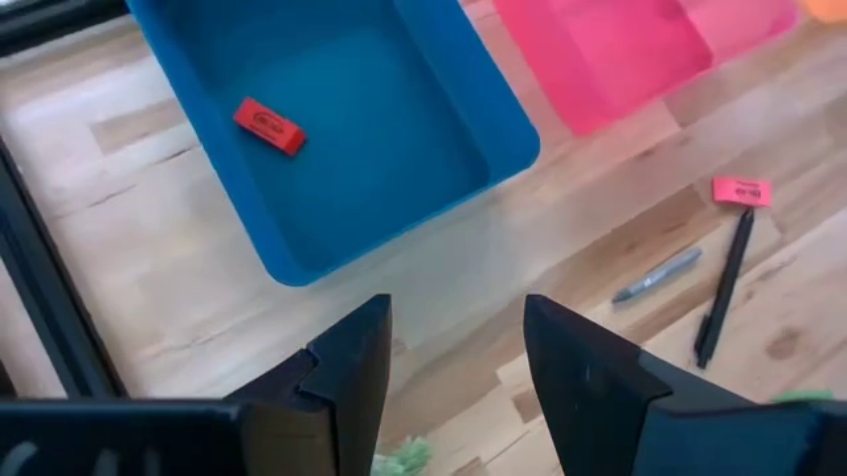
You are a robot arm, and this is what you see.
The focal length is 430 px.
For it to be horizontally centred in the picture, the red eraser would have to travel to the right.
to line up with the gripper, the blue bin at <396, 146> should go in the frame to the right.
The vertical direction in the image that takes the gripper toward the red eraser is up.
